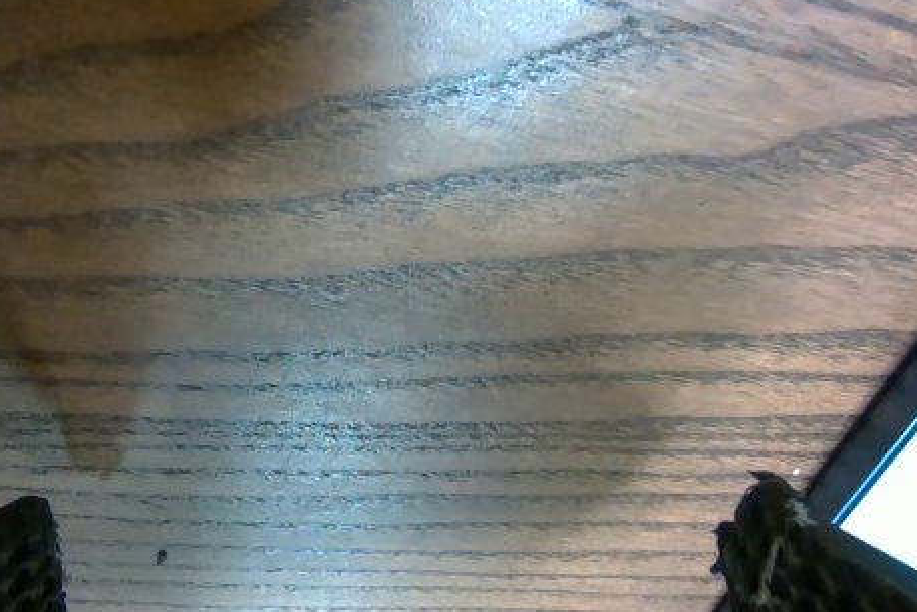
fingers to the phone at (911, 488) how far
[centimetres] 10.8
